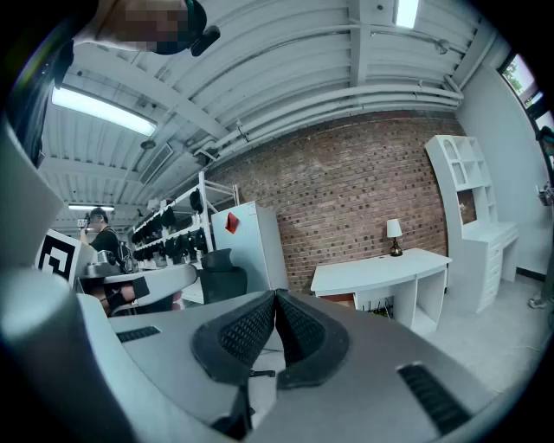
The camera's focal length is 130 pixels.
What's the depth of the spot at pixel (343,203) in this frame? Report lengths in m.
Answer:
1.40 m
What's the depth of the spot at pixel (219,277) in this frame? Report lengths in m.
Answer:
0.95 m
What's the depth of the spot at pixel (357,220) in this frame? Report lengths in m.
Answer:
1.34 m
